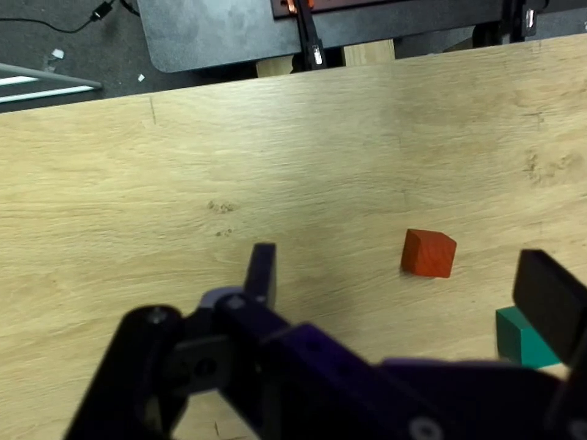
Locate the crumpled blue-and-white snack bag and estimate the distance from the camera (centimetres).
I can't see the crumpled blue-and-white snack bag here.
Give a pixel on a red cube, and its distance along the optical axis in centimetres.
(430, 253), 45.5 centimeters
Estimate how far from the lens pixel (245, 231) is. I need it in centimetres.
45.8 centimeters.
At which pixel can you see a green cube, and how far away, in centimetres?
(522, 339), 47.3 centimeters
